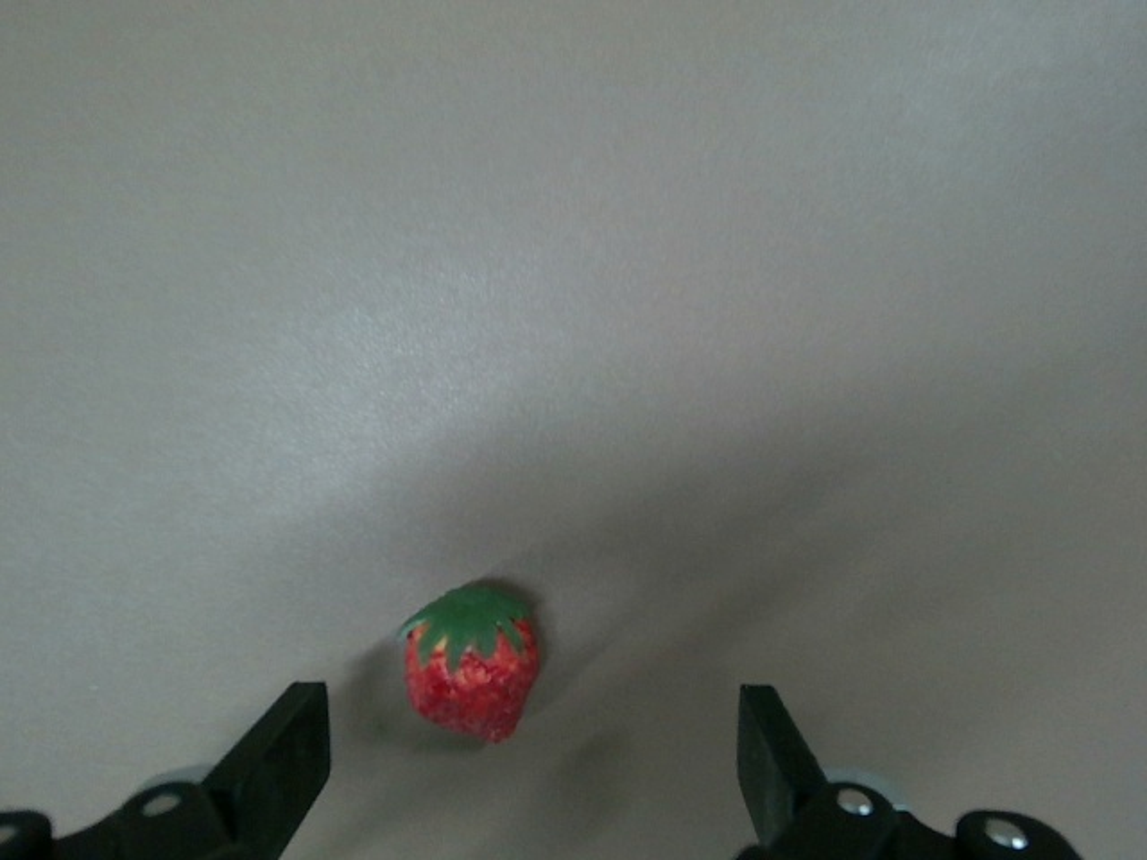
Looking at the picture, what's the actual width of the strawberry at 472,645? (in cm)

3.3

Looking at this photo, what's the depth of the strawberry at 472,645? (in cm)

15.5

